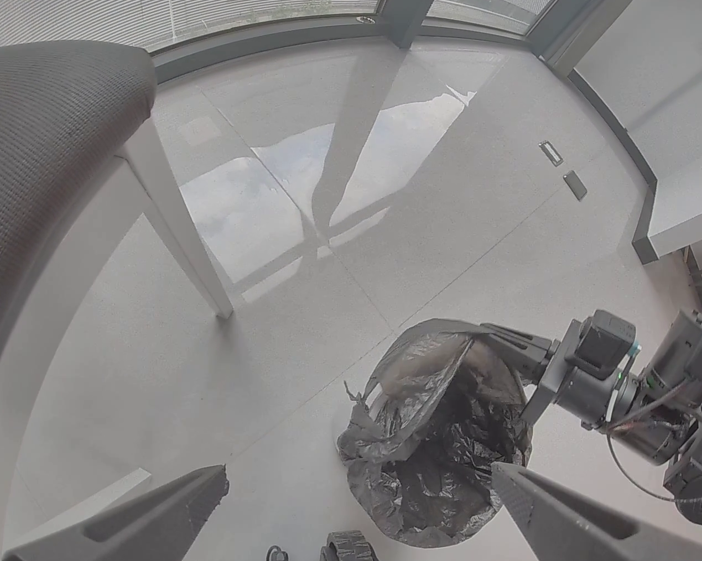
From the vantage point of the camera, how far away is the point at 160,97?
0.615m

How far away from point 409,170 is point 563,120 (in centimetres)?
130.6

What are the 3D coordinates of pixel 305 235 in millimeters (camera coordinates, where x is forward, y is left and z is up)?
(584, 92, 93)

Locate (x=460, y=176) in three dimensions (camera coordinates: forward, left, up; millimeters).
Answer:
(783, -310, 306)

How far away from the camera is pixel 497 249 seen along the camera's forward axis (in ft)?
2.384

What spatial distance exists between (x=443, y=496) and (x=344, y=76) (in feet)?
3.501

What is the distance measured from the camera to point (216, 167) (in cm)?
58.4

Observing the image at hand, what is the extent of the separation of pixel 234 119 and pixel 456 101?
75.6 centimetres

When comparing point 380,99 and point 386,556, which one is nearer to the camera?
point 386,556

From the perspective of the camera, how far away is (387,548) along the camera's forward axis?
398 millimetres

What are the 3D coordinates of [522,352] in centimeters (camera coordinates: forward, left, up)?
(23.7, -16.1, -6.2)

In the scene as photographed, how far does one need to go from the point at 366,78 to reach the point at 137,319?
92.2cm

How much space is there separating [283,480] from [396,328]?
14.19 inches

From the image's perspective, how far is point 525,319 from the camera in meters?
0.676

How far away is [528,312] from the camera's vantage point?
68.8 cm

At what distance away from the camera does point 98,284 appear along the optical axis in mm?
432

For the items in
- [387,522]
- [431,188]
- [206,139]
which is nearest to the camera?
[387,522]

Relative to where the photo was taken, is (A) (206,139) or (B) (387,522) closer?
(B) (387,522)

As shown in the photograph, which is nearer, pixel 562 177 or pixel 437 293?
pixel 437 293

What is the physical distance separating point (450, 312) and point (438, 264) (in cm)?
11.3

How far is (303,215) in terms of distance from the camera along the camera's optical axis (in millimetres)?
600

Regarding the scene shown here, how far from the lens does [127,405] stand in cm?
37.8

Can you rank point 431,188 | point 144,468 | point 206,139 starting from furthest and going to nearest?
point 431,188 → point 206,139 → point 144,468
